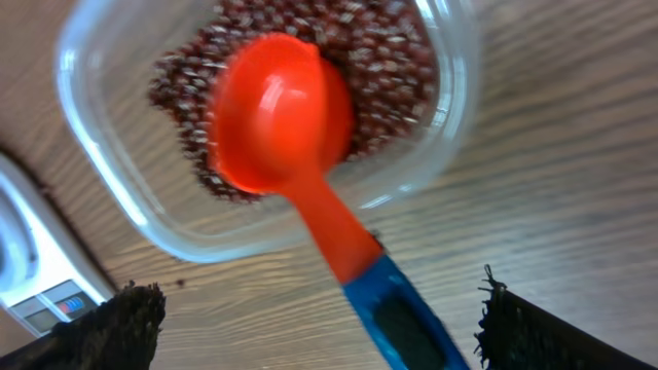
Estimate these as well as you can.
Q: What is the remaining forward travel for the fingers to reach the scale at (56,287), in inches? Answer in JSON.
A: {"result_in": 6.5}
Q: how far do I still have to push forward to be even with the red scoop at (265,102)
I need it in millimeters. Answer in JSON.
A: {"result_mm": 73}
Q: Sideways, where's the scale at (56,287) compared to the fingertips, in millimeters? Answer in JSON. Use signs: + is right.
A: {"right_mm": -252}
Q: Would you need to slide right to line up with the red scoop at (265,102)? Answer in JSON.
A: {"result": false}
